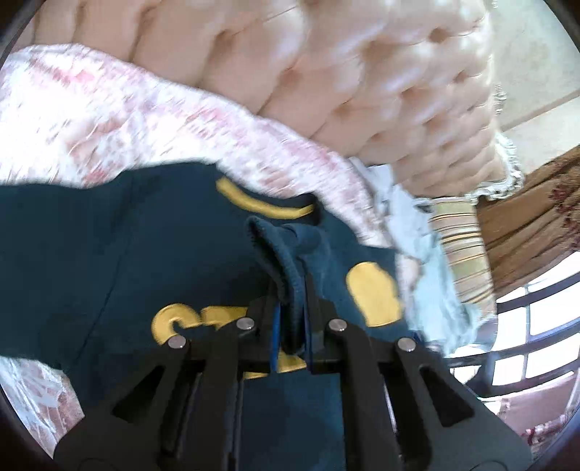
[request] Pixel (226, 277) vs pixel (386, 347), which is nearer the lens?
[reply] pixel (386, 347)
[request] Pixel (318, 337) vs pixel (411, 280), which is nearer the lens?
[reply] pixel (318, 337)
[request] Pixel (226, 385) vs pixel (145, 301), which is nearer the lens?
[reply] pixel (226, 385)
[request] Report the depth value at pixel (198, 148).
[reply] 0.235 meters
[request] Straight-line distance, pixel (226, 277) to pixel (198, 148)?
[reply] 0.159 meters
[request] Length of the straight line joining pixel (411, 280) and pixel (145, 301)?
[reply] 0.565 meters
